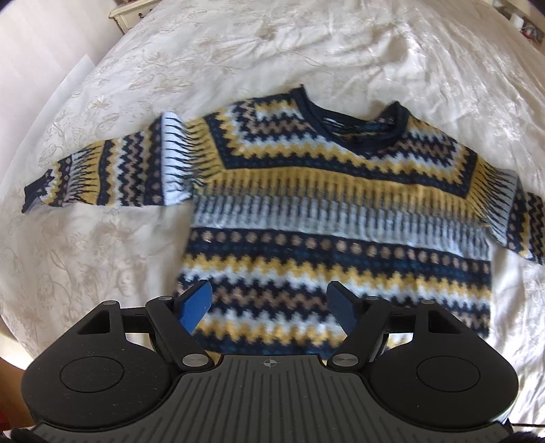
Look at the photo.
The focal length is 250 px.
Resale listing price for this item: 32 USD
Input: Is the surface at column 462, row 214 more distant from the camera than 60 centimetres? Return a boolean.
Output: false
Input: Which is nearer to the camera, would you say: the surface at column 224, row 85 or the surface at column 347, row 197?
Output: the surface at column 347, row 197
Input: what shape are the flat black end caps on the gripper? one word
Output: Round
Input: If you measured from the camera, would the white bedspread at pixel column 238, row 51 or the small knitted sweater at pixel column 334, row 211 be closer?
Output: the small knitted sweater
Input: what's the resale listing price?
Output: 32 USD
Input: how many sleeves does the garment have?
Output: Two sleeves
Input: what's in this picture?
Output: A patterned knit sweater in navy, yellow and grey lies spread out on a crinkled white cloth, with a black gripper at the bottom of the frame.
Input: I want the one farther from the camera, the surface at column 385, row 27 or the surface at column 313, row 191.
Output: the surface at column 385, row 27
